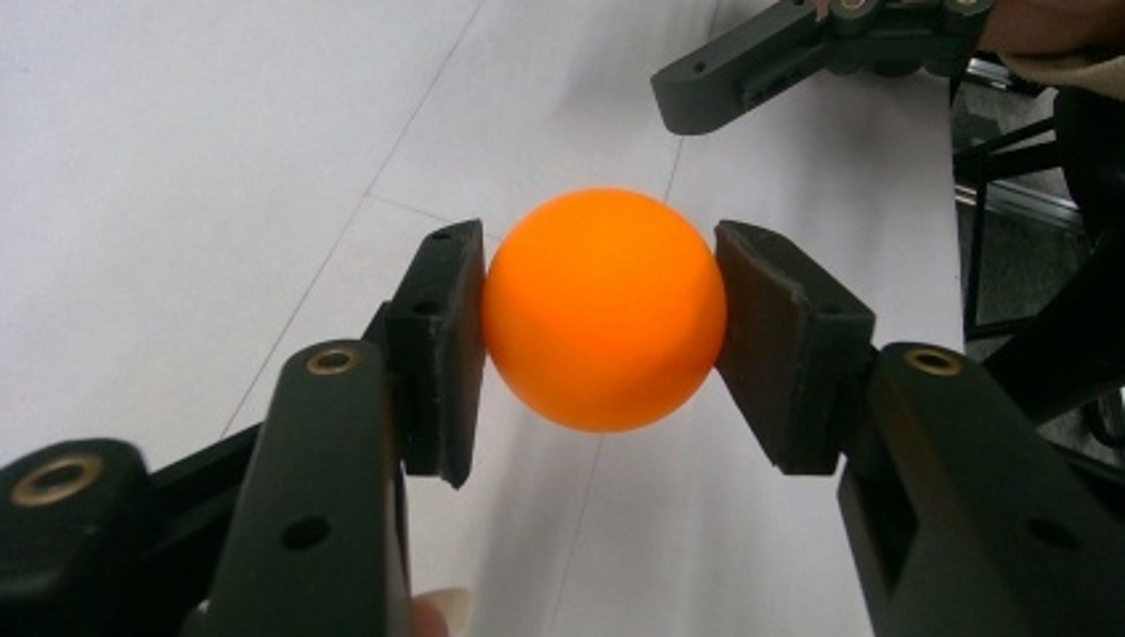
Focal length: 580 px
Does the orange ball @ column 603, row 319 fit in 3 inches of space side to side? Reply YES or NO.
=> YES
